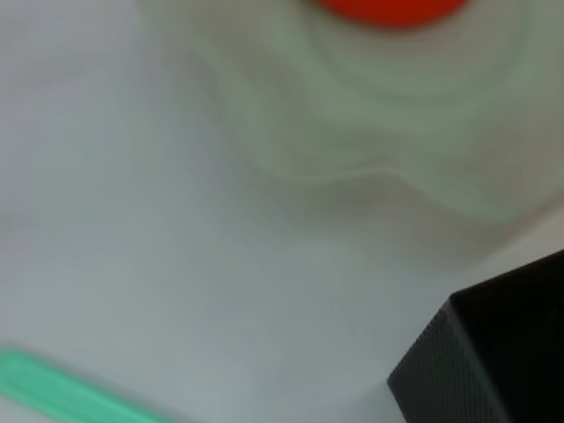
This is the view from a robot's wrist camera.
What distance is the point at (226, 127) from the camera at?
38.4 cm
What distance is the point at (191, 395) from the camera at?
34.7 cm
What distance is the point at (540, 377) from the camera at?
35.0 cm
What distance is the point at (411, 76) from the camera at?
39.0 cm
